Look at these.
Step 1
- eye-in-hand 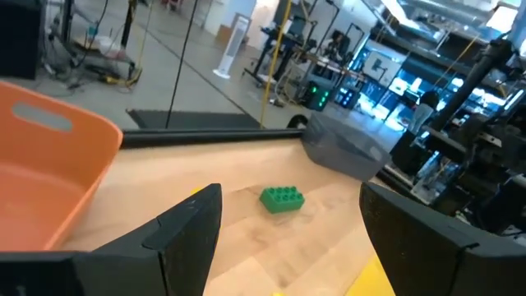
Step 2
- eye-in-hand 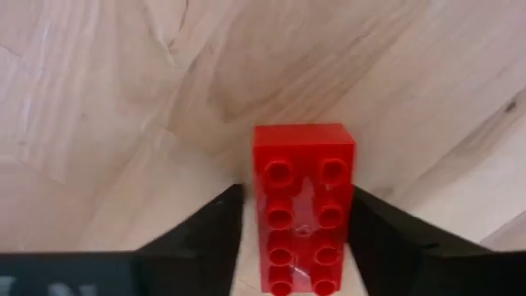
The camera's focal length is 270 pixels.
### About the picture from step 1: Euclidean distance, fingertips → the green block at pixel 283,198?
10.9 inches

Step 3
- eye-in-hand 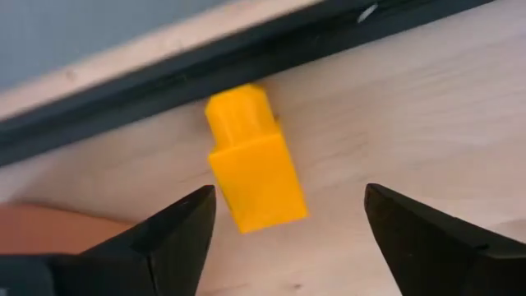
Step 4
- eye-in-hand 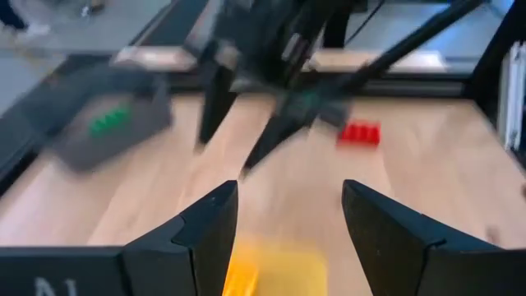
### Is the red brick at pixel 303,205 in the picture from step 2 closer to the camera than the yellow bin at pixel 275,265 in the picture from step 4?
Yep

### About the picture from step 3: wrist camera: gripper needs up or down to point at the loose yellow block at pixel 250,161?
Up

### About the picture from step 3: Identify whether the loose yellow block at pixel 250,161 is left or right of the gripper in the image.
Left

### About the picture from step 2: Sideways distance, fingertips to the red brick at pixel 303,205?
0.1 inches right

